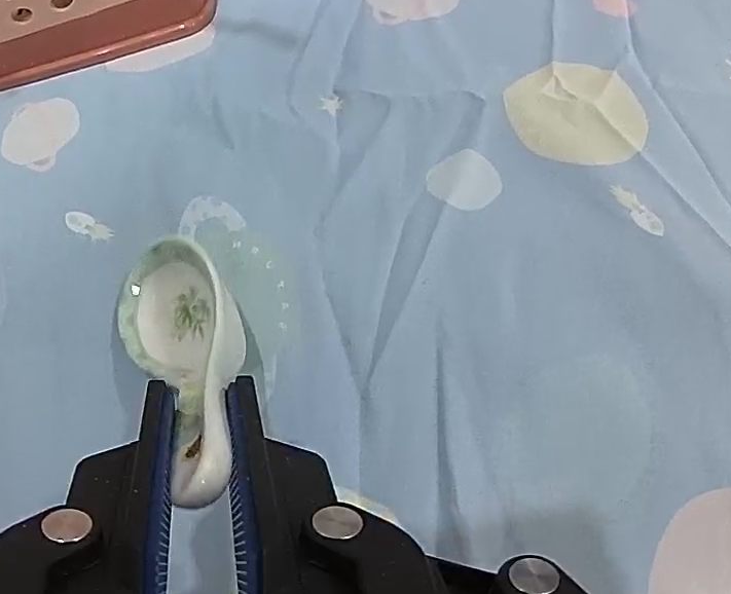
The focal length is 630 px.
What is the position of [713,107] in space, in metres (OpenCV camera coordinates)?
(0.132, -0.063, 0.202)

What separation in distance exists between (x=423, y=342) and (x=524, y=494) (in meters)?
0.05

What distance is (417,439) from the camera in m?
0.16

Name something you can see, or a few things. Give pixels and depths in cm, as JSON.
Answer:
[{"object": "tablecloth", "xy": [609, 170], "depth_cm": 18.8}, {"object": "white ceramic spoon", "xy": [183, 326], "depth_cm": 14.9}]

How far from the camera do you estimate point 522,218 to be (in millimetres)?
185

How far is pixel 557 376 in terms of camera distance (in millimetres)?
164

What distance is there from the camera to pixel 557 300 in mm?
172

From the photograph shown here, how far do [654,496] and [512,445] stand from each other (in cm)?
4.2

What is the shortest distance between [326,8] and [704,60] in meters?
0.16

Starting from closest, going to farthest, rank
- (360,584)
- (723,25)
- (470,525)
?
(360,584) → (470,525) → (723,25)

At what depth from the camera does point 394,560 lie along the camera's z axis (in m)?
0.08

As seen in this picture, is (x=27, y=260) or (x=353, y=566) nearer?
(x=353, y=566)

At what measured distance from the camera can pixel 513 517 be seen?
5.94 inches

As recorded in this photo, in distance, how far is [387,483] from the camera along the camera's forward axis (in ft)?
0.52

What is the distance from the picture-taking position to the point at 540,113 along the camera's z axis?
0.20m

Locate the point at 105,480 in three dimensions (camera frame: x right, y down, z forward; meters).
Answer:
(-0.038, 0.028, 0.088)

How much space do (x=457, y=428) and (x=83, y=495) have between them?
0.329 ft

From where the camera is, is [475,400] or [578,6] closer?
[475,400]
